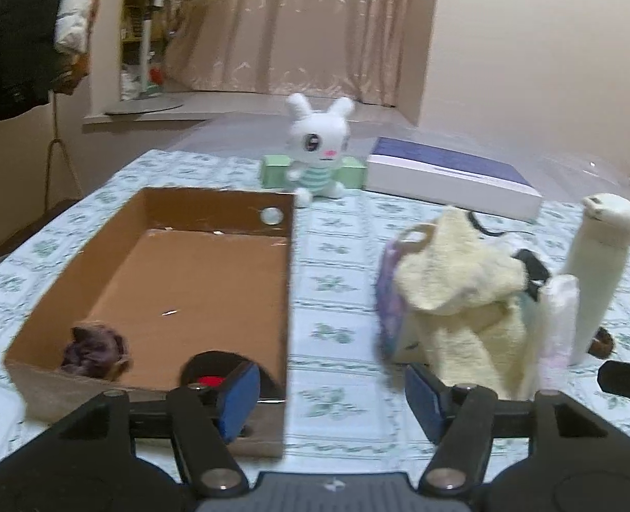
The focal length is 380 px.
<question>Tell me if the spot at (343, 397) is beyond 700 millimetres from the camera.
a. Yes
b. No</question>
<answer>b.</answer>
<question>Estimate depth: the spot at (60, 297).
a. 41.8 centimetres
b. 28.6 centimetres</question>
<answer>b.</answer>
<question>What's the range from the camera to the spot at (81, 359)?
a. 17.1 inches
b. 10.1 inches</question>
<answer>b.</answer>
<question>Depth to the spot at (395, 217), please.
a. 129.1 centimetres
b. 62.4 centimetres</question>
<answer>b.</answer>
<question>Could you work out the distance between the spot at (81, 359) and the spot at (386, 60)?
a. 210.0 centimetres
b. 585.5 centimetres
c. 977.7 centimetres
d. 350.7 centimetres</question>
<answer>a.</answer>
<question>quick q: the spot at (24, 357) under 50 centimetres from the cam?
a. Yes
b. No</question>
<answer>a.</answer>
